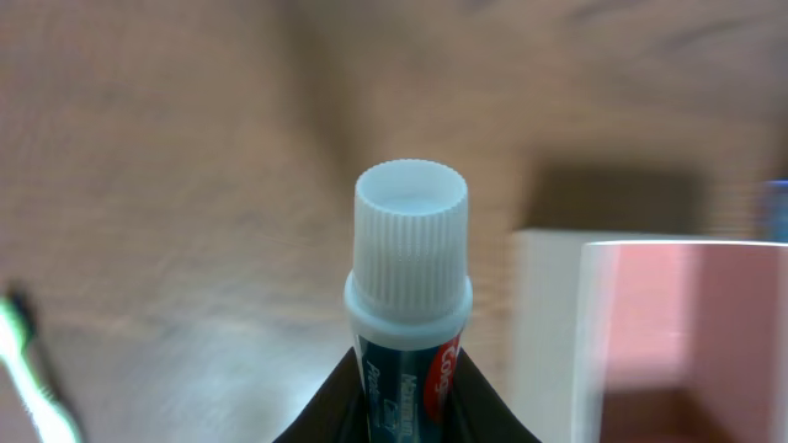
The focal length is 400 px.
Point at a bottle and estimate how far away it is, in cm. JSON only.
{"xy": [409, 293], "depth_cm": 5.2}
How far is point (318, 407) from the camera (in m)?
0.064
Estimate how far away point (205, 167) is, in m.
0.266
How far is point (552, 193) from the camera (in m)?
0.334
